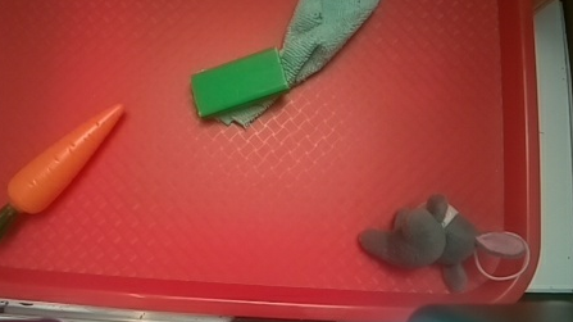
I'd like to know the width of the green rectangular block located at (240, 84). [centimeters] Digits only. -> 3.2
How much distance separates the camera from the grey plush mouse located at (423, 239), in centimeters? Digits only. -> 27.2
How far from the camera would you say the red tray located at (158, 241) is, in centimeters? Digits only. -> 29.5
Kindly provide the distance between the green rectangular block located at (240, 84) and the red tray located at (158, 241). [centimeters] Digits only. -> 12.2
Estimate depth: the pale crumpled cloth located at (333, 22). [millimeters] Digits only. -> 298
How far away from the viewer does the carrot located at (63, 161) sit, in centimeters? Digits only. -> 28.5
